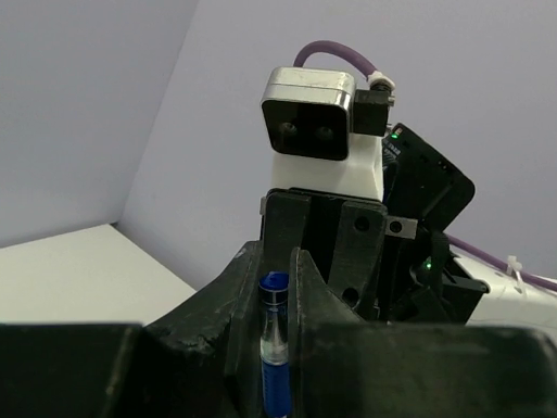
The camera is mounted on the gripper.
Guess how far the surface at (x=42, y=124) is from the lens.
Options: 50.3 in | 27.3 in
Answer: 27.3 in
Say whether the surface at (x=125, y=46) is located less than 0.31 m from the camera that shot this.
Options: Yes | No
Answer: No
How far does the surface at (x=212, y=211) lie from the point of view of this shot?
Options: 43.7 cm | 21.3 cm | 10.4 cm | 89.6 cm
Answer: 89.6 cm
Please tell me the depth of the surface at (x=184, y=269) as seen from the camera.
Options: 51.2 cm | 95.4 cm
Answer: 95.4 cm
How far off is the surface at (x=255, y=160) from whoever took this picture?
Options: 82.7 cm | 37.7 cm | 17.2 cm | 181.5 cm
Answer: 82.7 cm
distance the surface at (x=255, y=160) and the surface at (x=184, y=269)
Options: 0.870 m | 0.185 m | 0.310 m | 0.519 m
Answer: 0.310 m
